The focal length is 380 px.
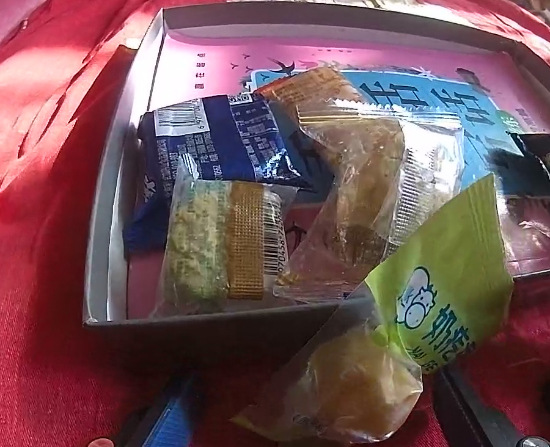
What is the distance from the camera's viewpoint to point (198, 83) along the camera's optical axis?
0.683 ft

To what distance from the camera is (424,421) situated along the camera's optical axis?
0.103 m

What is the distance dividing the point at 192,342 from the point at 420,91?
0.678ft

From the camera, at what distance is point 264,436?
10.0 cm

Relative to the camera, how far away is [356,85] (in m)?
0.219

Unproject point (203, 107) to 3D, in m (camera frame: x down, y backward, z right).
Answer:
(-0.049, -0.153, -0.031)

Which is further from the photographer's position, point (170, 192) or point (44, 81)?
point (44, 81)

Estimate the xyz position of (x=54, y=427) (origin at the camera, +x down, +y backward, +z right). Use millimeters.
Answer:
(59, -89, -71)

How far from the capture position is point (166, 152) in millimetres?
133

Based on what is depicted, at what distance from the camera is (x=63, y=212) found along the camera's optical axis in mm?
139

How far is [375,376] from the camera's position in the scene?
84mm

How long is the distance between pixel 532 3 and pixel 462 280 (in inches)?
73.92

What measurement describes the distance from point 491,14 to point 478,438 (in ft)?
2.048

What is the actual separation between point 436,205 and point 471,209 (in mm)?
25

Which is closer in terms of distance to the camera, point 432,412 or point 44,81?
point 432,412

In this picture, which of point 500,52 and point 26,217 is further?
point 500,52

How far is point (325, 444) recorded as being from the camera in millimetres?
96

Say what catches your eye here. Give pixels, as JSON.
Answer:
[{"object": "green-and-clear pastry packet", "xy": [392, 342]}]
